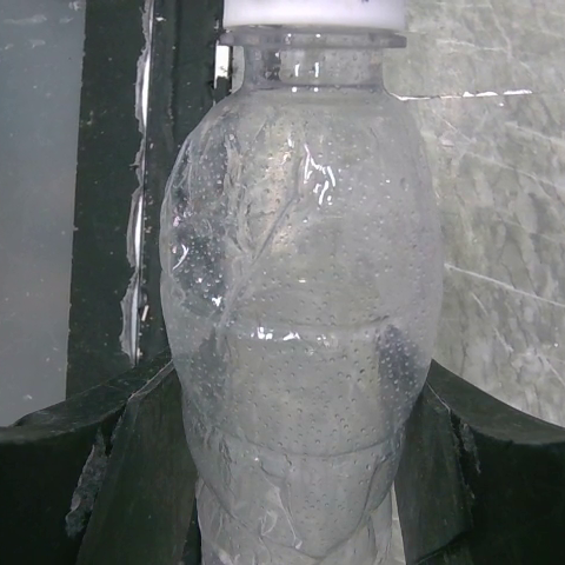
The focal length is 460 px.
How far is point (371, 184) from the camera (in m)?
0.07
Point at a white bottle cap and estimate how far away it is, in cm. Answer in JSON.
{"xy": [251, 17], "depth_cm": 7.4}
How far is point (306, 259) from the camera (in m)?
0.07
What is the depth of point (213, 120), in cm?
8.2
